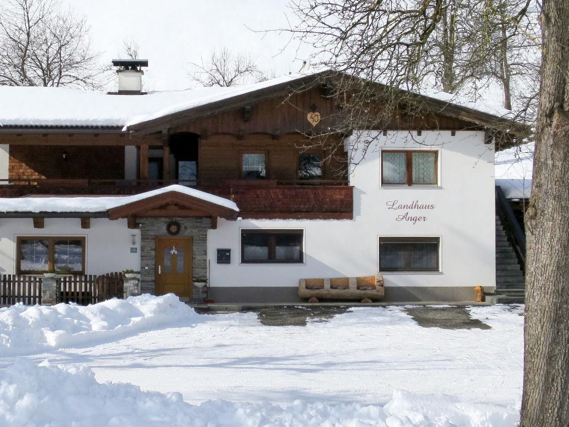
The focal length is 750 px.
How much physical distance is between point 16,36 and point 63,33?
2.78 meters

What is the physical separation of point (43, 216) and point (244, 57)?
104 feet

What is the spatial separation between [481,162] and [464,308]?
4907 millimetres

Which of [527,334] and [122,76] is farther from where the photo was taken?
[122,76]

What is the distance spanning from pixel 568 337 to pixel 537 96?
10.4 feet

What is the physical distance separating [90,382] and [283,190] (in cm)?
1646

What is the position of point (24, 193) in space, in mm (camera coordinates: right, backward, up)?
(-8502, -24040, 643)

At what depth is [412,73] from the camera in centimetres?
880

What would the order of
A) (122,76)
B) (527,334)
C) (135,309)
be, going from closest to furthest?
(527,334) → (135,309) → (122,76)

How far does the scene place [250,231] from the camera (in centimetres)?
2433

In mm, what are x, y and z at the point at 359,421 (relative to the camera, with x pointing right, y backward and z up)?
(739, -7767, -2082)

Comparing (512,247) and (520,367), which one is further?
(512,247)

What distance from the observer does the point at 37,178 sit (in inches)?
1027

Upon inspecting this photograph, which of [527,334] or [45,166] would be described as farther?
[45,166]

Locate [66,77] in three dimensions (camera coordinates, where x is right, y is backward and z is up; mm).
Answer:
(-12696, -42773, 7899)

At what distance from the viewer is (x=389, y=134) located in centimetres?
2465

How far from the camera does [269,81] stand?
2403 centimetres

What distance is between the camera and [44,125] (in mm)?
23156

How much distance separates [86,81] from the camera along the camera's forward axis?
42806 mm

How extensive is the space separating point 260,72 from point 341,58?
38.7 m

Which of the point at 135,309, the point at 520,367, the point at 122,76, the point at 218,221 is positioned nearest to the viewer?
the point at 520,367

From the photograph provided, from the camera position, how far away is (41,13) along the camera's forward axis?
4596 centimetres

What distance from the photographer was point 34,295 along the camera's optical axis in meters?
21.8
